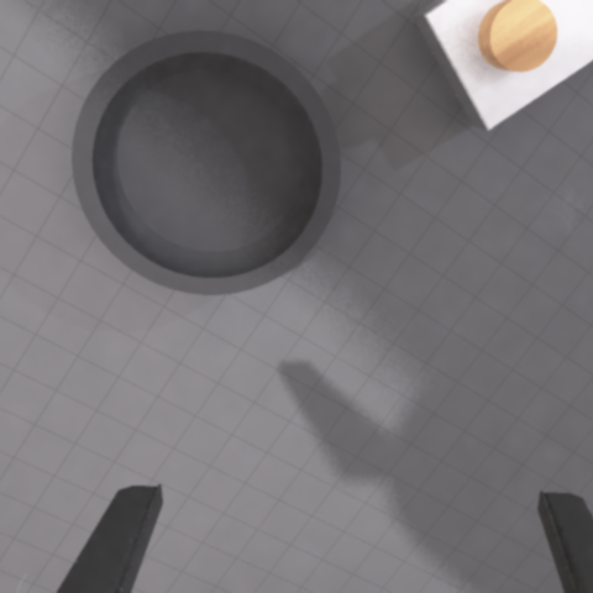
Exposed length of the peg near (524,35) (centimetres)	1.0 cm
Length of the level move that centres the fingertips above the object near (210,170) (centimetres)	5.4 cm
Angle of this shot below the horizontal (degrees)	70 degrees
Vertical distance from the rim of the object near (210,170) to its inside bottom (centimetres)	1.1 cm
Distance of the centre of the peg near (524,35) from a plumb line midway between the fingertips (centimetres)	9.7 cm
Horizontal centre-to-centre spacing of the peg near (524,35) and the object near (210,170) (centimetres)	8.5 cm
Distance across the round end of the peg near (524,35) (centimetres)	1.7 cm
